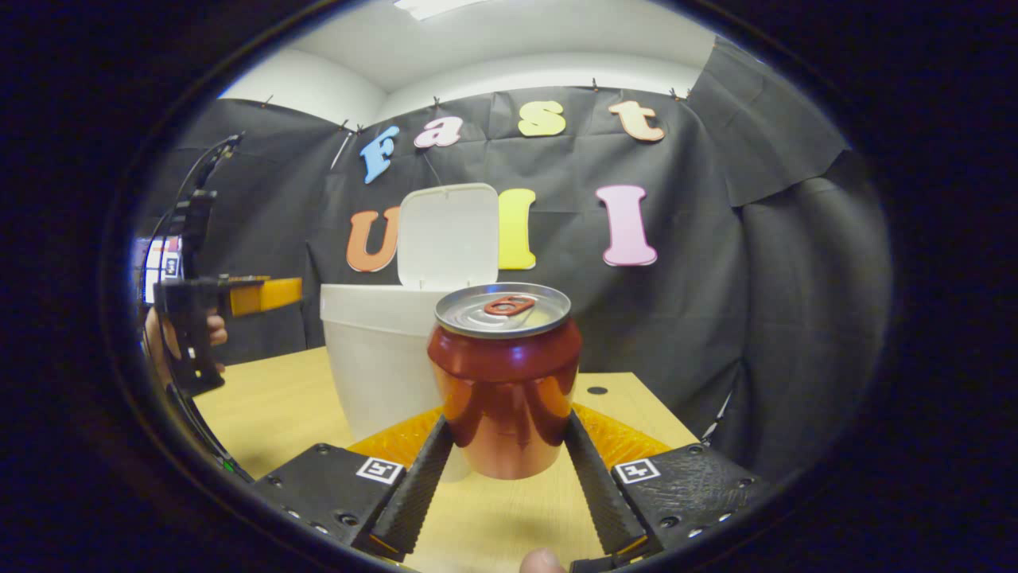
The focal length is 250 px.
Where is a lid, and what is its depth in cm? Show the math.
Position in the image: (507, 309)
Opposite edges: (436, 316), (570, 305)
Apparent size = sqrt((570 - 436)^2 + (316 - 305)^2) = 134 px
Real size: about 5.2 cm
Distance from the camera = focal length * real size / apparent size = 250 * 5.2 / 134 = 9.7 cm
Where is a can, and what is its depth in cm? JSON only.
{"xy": [503, 343], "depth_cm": 8.2}
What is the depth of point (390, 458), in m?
0.075
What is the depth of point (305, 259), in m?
0.944
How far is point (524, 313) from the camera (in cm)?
9.5
